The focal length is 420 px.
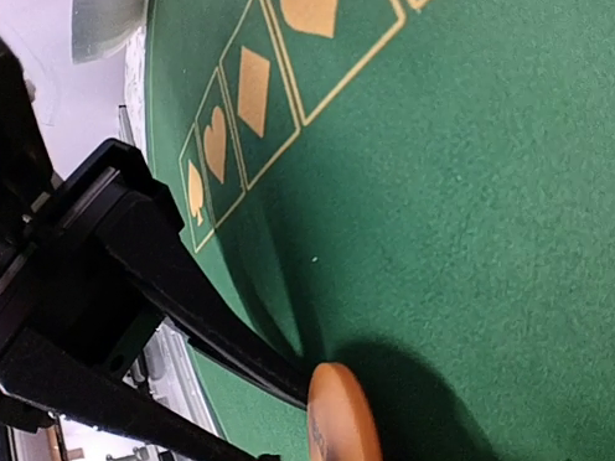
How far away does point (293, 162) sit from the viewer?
0.11 meters

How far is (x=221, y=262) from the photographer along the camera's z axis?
0.607 feet

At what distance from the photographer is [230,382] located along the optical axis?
206 millimetres

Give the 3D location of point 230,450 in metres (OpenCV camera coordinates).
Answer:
(-0.021, 0.057, 0.099)

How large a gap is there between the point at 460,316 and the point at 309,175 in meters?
0.05

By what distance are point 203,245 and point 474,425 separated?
165 millimetres

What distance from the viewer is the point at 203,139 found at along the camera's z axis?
0.18 metres

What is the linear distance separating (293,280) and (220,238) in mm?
70

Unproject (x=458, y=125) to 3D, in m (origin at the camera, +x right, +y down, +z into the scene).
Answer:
(0.024, -0.017, 0.063)

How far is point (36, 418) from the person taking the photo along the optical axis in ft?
0.40

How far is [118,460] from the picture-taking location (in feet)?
7.89

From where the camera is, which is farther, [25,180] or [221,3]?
[221,3]

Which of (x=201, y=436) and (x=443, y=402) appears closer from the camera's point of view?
(x=443, y=402)

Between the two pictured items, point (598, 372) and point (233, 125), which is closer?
point (598, 372)

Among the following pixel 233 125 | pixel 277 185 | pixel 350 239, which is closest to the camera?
pixel 350 239

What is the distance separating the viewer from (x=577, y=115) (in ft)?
0.15

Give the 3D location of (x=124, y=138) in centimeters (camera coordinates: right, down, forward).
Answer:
(-24.4, -12.5, 52.2)

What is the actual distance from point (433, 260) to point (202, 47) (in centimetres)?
15.1

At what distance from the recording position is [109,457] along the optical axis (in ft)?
7.98

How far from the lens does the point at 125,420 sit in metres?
0.09

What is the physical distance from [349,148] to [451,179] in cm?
3.0

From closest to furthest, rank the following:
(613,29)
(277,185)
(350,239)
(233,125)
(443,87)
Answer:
(613,29), (443,87), (350,239), (277,185), (233,125)

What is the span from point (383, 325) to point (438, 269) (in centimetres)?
2.2
